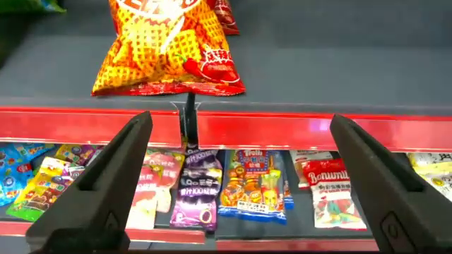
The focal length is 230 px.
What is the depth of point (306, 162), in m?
0.541
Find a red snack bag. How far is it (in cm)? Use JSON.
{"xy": [336, 214], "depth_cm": 48.2}
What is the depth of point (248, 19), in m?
0.315
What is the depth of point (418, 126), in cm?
20.2
